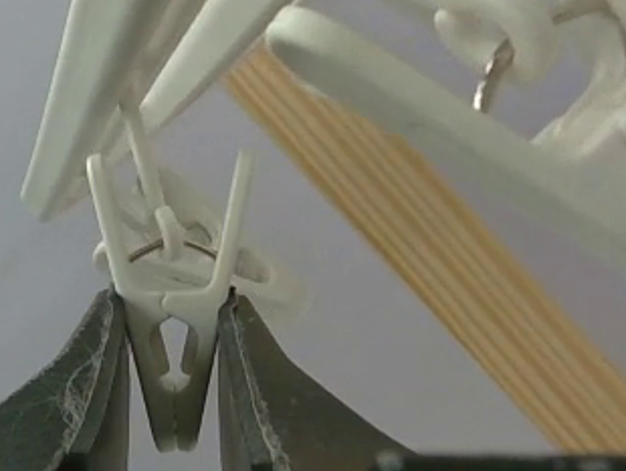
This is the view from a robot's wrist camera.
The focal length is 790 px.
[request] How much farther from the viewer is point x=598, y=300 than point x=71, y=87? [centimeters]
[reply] 37.3 cm
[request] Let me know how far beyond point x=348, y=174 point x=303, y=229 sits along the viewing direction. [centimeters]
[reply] 13.0 cm
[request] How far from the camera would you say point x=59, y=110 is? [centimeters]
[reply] 12.6 cm
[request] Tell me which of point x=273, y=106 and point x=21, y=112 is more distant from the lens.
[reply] Point x=21, y=112
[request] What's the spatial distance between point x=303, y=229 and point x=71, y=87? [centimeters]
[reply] 39.4 cm
